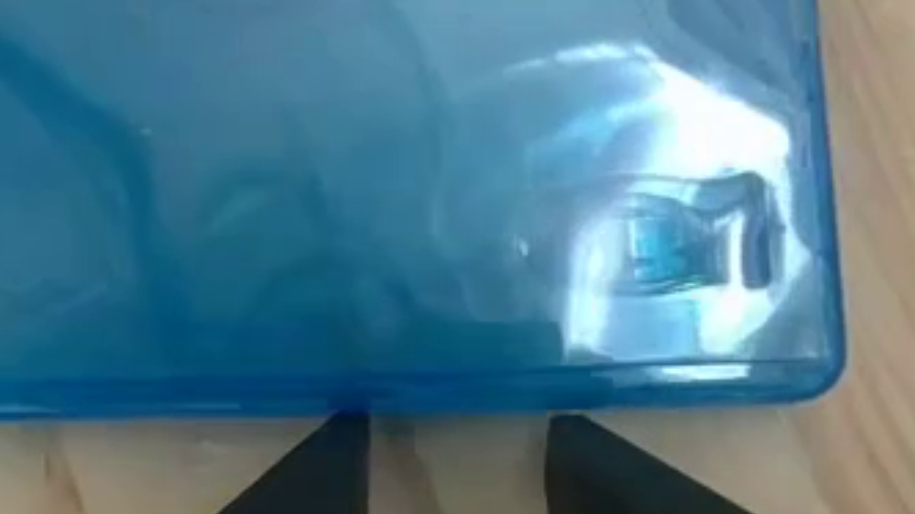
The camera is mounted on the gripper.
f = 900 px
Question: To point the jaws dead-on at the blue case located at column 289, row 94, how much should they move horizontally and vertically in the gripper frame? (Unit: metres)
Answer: left: 0.021 m, up: 0.040 m

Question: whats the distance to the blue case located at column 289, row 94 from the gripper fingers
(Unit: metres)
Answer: 0.048 m

